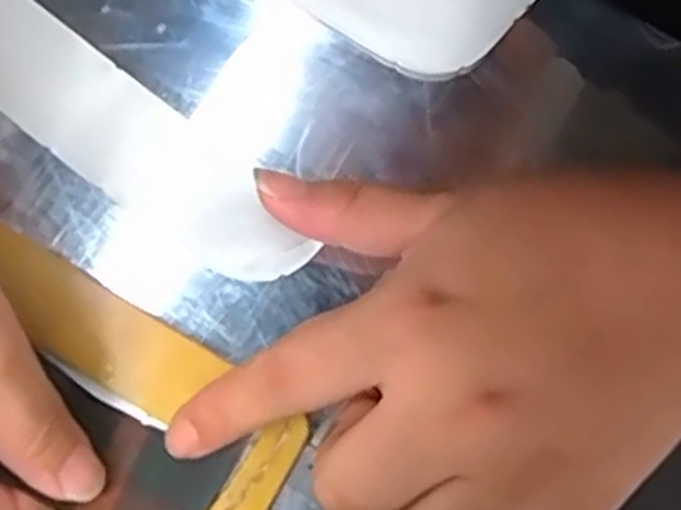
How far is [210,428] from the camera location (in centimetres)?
25.3

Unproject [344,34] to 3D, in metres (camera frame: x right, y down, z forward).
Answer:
(0.001, -0.083, 0.301)

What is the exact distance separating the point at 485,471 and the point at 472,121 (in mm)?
215

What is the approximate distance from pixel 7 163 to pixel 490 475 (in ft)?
0.642

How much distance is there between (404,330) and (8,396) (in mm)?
108

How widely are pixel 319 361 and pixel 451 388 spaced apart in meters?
0.037

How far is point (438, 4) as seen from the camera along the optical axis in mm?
299

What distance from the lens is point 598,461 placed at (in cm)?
22.4

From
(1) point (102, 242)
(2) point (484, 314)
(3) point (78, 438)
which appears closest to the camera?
(2) point (484, 314)

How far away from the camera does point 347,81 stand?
301 millimetres

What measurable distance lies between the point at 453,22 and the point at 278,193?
0.098 m

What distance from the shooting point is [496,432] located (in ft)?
0.717

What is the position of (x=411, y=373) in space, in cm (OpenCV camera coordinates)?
(1.8, 3.0, 22.1)

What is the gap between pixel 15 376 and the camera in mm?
224

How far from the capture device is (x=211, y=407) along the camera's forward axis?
0.252m

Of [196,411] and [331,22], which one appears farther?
[331,22]

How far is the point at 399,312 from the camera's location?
224mm

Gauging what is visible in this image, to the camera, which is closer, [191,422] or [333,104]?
[191,422]

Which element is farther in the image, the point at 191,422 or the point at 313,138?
the point at 313,138

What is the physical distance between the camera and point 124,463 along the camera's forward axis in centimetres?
27.2

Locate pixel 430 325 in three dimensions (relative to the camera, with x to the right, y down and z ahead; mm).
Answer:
(23, 18, 220)

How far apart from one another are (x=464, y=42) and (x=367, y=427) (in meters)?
0.145

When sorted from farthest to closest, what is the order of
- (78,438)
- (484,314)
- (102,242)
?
1. (102,242)
2. (78,438)
3. (484,314)
